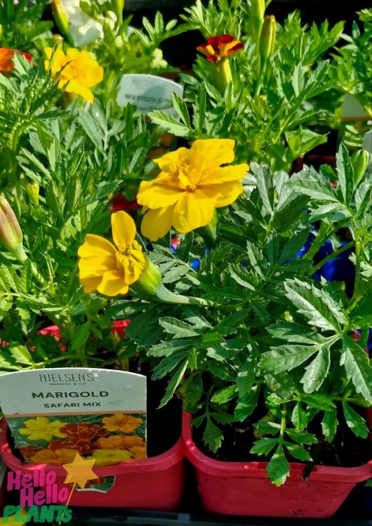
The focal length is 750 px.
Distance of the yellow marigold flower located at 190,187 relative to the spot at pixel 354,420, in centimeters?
14.5 cm.
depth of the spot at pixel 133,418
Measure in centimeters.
41.3 cm.
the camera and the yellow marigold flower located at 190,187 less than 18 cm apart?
No.
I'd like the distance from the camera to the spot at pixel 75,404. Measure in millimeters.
407 mm.
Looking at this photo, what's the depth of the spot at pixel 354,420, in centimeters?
38.4 cm.
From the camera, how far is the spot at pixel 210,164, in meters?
0.371 m.
